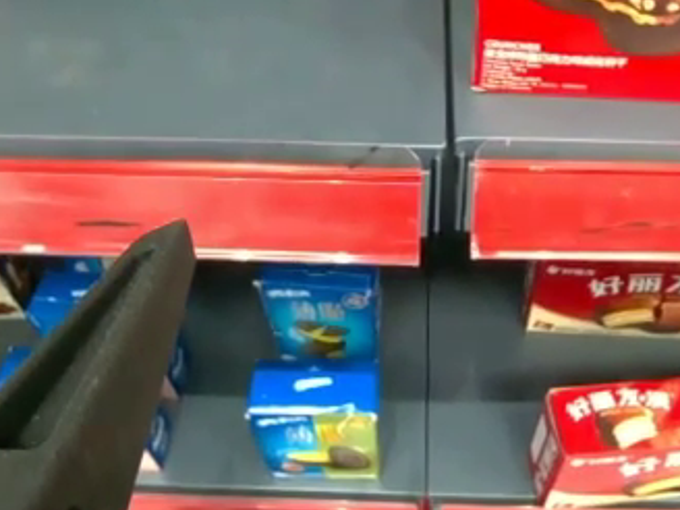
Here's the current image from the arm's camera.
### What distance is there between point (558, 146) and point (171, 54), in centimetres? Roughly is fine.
About 17cm.

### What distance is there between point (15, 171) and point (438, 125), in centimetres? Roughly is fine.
About 16cm.

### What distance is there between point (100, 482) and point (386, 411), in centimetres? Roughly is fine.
About 55cm.

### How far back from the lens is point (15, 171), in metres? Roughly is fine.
Looks like 0.28m.

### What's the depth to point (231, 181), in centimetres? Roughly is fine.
About 27cm from the camera.

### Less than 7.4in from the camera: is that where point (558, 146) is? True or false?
false

